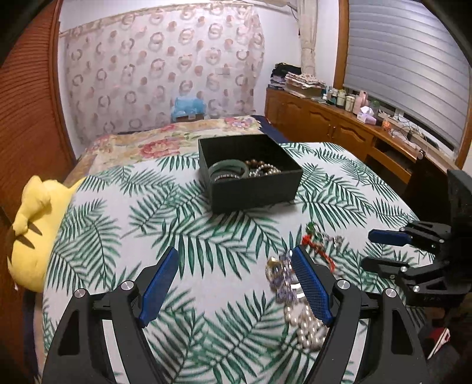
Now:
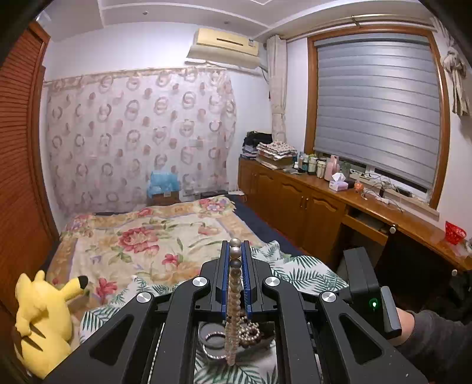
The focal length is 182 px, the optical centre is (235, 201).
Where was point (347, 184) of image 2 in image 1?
[375, 119]
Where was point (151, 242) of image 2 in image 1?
[172, 149]
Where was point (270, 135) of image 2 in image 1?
[299, 68]
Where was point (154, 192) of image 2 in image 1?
[178, 115]
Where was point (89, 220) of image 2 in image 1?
[110, 139]
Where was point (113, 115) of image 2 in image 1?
[136, 47]
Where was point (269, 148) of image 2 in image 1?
[298, 77]
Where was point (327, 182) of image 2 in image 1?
[356, 115]
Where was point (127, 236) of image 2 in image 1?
[148, 147]
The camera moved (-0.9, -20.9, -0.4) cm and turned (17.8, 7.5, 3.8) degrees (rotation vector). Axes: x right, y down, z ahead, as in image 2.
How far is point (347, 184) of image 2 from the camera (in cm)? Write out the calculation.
Same point in image 1: (375, 119)
Lens distortion: too large to triangulate
Depth by eye ≈ 129.5 cm
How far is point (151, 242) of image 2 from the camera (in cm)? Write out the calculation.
Same point in image 1: (172, 149)
Lens distortion: too large to triangulate
Depth by eye ≈ 99.0 cm
